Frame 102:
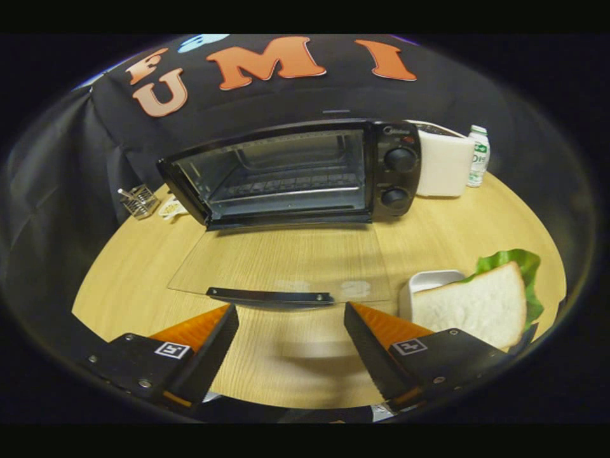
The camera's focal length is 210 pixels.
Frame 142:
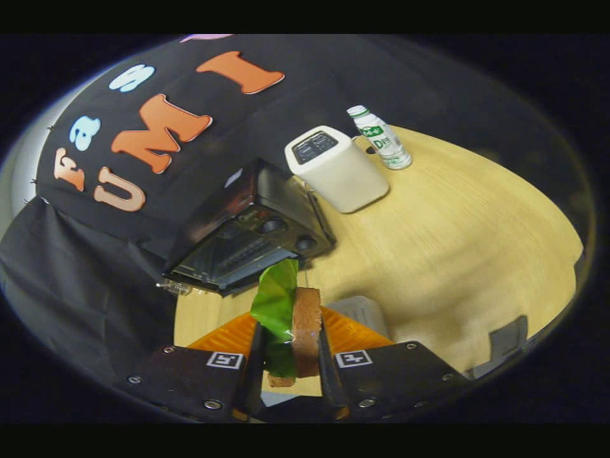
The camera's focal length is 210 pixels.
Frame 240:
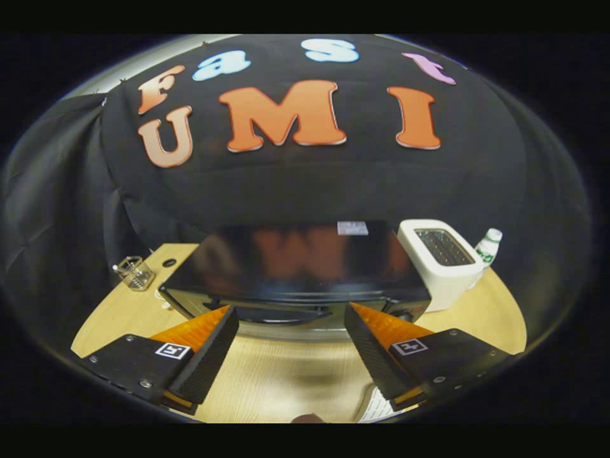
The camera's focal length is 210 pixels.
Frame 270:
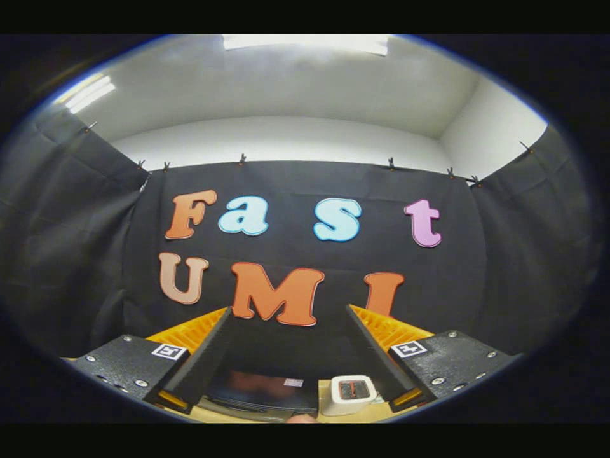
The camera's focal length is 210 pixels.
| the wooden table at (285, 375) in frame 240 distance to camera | 10.4 in |
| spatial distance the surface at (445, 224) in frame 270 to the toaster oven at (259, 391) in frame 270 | 42.5 in |
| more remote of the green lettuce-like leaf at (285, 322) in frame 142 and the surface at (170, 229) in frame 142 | the surface at (170, 229) in frame 142 |
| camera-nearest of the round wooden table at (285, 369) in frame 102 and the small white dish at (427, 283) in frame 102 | the round wooden table |
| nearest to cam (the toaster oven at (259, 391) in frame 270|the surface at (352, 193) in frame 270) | the toaster oven at (259, 391) in frame 270 |
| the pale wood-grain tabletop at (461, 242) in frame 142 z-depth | 8.9 in |
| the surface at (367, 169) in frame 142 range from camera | 12.9 in |
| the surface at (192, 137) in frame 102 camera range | 25.5 in |
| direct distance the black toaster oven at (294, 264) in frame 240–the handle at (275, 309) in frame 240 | 3.2 in |
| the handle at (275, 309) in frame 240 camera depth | 9.0 in |
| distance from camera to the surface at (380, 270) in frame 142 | 11.6 in |
